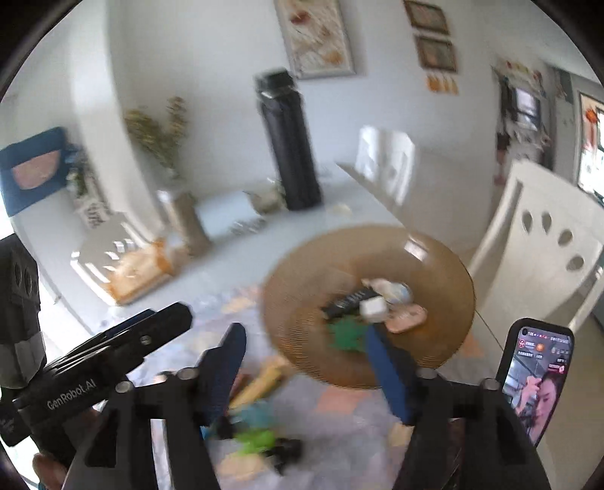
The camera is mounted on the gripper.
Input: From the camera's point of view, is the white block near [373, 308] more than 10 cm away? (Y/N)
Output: Y
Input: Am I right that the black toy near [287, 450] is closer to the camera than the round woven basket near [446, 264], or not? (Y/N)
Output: Y
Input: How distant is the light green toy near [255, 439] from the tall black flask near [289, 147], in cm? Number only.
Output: 55.9
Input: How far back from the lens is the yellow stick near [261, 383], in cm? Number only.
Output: 25.4
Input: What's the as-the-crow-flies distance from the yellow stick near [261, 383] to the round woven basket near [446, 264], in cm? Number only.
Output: 28.5
